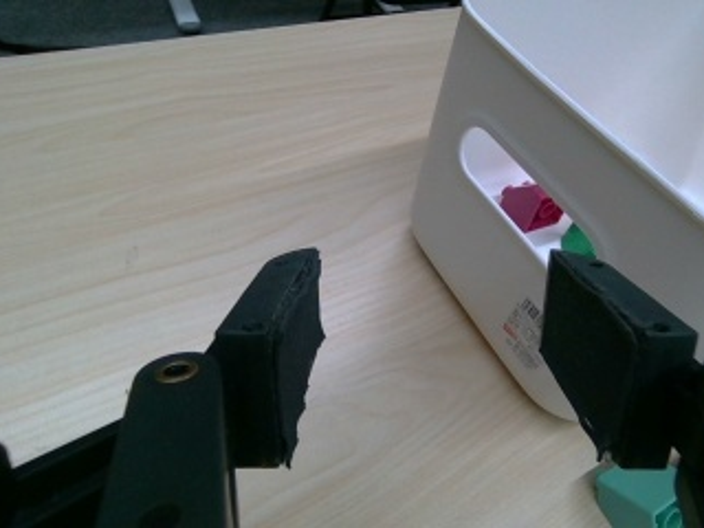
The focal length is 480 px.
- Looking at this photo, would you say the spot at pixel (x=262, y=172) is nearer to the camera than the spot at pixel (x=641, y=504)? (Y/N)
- N
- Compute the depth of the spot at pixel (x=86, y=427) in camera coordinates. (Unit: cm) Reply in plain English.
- The distance from the camera to the spot at pixel (x=86, y=427) is 22.0 cm.
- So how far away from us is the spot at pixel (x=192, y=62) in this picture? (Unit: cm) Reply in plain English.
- Seen from the camera, the spot at pixel (x=192, y=62) lies at a depth of 39.4 cm.
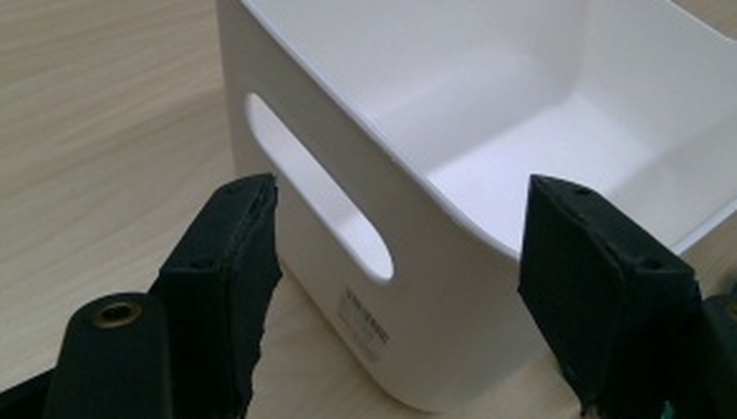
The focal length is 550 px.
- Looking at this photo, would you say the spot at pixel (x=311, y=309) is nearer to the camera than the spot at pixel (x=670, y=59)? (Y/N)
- Y
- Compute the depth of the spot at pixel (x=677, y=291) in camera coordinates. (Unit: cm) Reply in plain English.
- The distance from the camera to the spot at pixel (x=677, y=291) is 7.1 cm.
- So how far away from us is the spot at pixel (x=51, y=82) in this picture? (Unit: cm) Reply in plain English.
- Seen from the camera, the spot at pixel (x=51, y=82) lies at a depth of 32.2 cm.
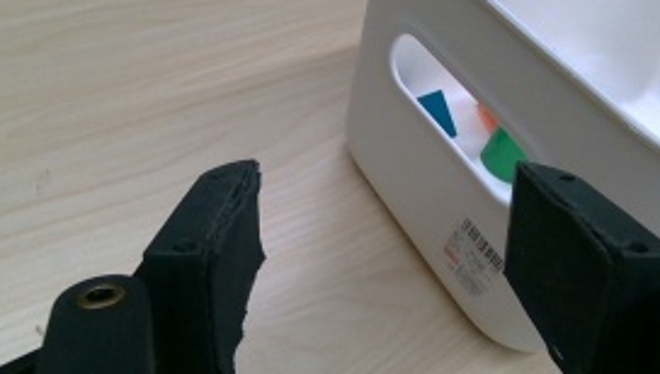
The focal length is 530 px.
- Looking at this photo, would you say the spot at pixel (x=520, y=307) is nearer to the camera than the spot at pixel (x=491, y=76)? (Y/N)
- N
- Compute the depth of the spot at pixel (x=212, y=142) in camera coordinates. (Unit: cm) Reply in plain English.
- The distance from the camera to the spot at pixel (x=212, y=142) is 30.4 cm.
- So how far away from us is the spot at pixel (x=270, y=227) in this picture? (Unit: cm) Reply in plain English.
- Seen from the camera, the spot at pixel (x=270, y=227) lies at a depth of 27.6 cm.
